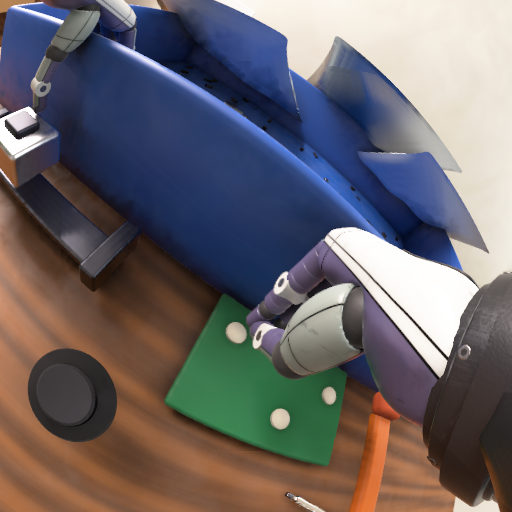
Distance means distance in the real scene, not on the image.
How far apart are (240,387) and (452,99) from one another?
1.382 meters

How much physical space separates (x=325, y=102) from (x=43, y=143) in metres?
0.665

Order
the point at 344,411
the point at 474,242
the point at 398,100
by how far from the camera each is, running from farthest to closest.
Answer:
the point at 474,242 > the point at 398,100 > the point at 344,411

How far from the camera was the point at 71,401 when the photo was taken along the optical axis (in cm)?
8.4

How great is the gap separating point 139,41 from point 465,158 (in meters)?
1.436

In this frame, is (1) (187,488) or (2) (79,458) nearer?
(2) (79,458)

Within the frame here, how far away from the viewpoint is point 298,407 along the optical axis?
22.8cm

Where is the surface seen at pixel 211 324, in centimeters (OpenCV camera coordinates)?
(-4.3, 6.6, 23.0)

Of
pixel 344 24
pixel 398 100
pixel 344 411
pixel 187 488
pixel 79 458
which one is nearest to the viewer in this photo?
pixel 79 458

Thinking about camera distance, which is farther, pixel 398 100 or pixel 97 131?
pixel 398 100

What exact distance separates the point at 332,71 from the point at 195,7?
0.357 meters

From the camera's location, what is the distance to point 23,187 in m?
0.169

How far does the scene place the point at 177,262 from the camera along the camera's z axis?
0.871 feet

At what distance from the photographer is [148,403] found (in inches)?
6.80

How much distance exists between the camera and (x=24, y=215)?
0.587 ft

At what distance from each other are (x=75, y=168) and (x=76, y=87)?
9.9cm

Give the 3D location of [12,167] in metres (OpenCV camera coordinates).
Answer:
(-0.198, -0.072, 0.123)

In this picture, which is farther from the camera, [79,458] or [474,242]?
[474,242]

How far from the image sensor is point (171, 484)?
0.454 ft

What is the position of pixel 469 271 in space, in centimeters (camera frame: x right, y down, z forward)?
(144.5, 10.5, 124.5)

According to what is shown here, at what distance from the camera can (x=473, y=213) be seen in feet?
3.376

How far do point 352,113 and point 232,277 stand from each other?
1.936 feet

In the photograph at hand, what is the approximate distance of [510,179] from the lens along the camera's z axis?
0.805m
